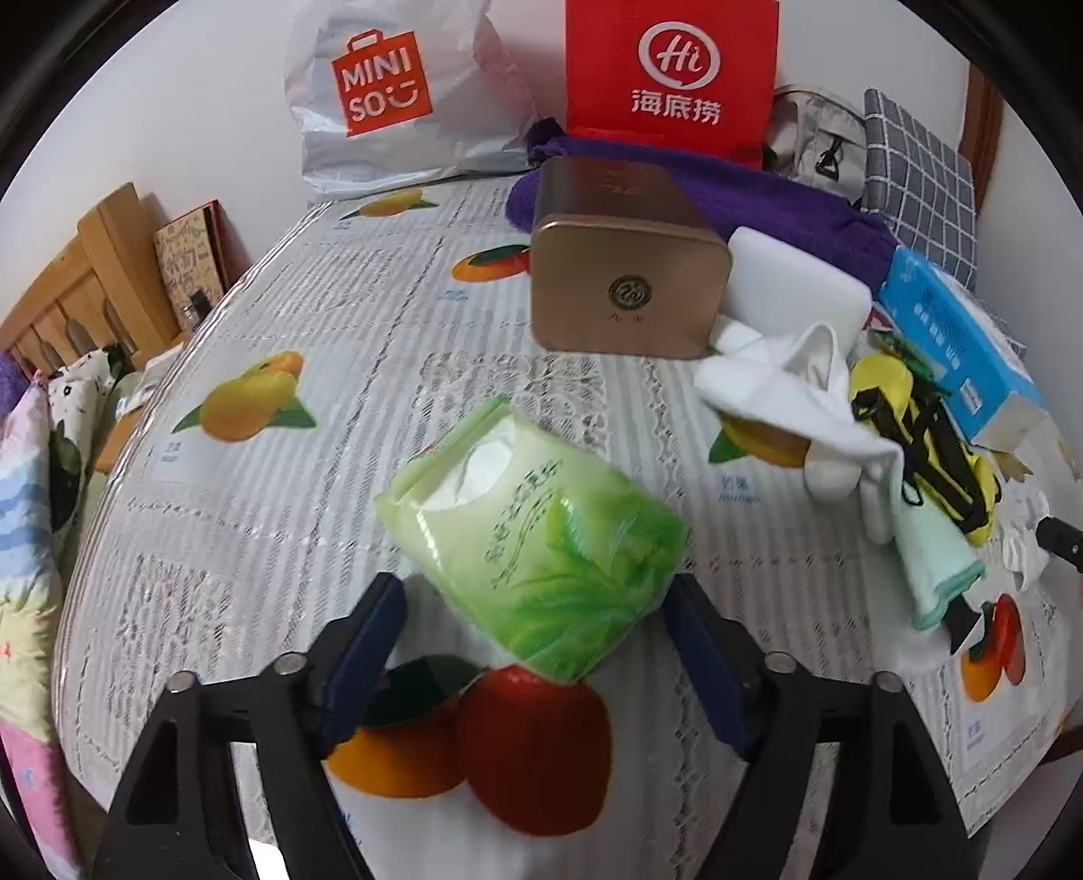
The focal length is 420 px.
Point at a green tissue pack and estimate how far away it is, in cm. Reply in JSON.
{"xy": [535, 536], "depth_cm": 9.3}
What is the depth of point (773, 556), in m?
0.12
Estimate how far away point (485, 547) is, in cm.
9.4
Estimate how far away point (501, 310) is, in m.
0.20
